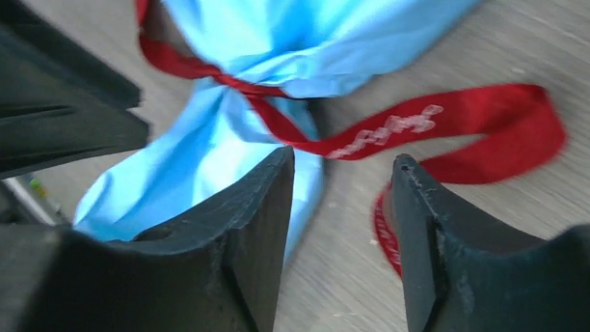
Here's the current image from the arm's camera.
Operator: If the gripper was sweeping rightward in the camera view to line up with the red ribbon seen at (504,113) and stopped now, which describes its error, overshot or stopped short?
Robot: Stopped short.
Operator: If the arm reached for the image centre instead of the red ribbon seen at (504,113), which way would it be off from the red ribbon seen at (504,113), left or right?
Robot: Left.
